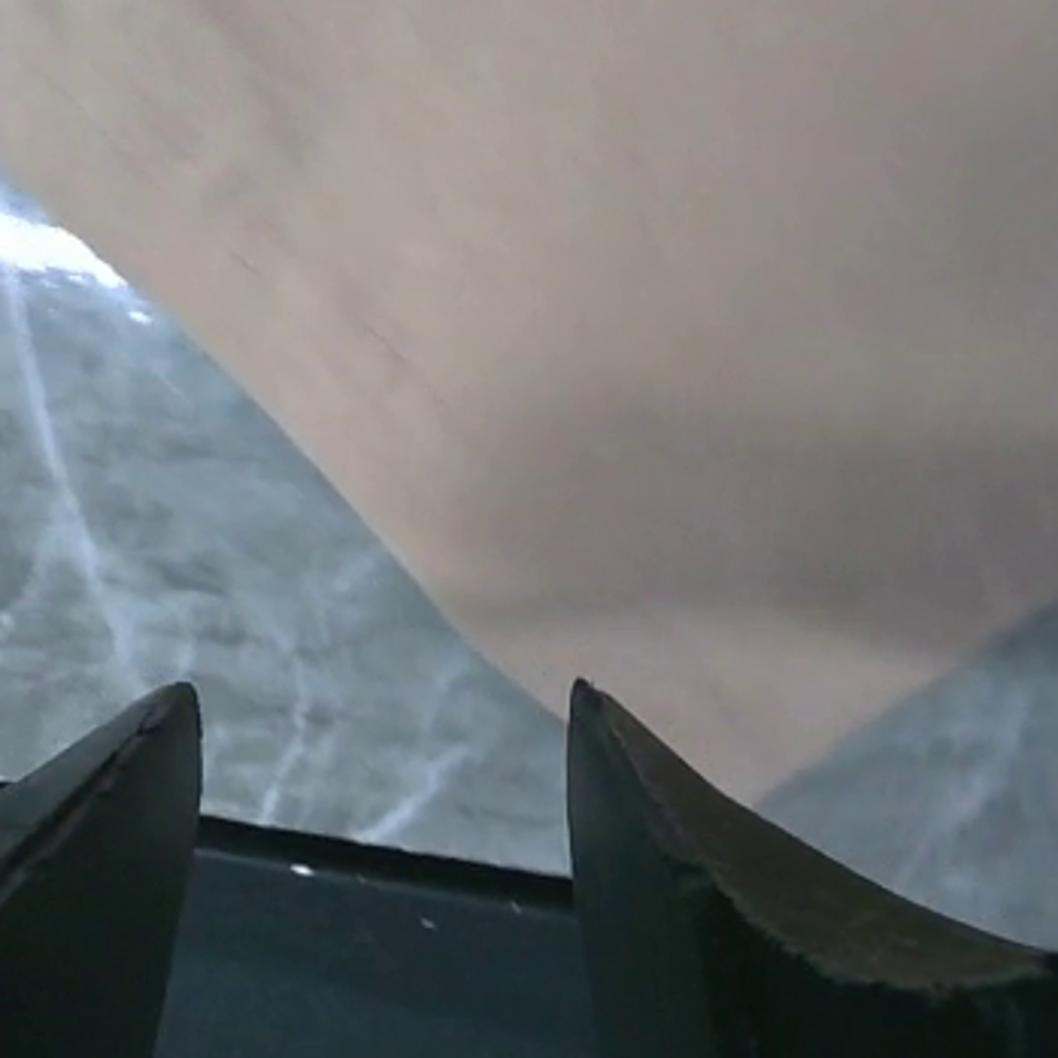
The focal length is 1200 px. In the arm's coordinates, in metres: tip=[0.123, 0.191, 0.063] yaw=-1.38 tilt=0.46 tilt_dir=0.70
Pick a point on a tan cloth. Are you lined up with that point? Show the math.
Tan cloth: at (765, 259)
Where the gripper would land: (471, 538)
Gap right in the picture: about 0.042 m
Gap up in the picture: about 0.048 m
Picture right, in the arm's axes = (cos(yaw), sin(yaw)) = (cos(-1.38), sin(-1.38)) = (0.190, -0.982)
Picture up, in the arm's axes = (-sin(yaw), cos(yaw)) = (0.982, 0.190)
Move = gap right * picture right + gap up * picture up = 0.042 * (0.190, -0.982) + 0.048 * (0.982, 0.190) = (0.055, -0.032) m
Goal = tip + move = (0.123, 0.191) + (0.055, -0.032) = (0.178, 0.159) m
Distance to move = sqrt(0.055^2 + (-0.032)^2) = 0.064 m
Lined up (within 0.02 m)? 0.064 >= 0.02, so no
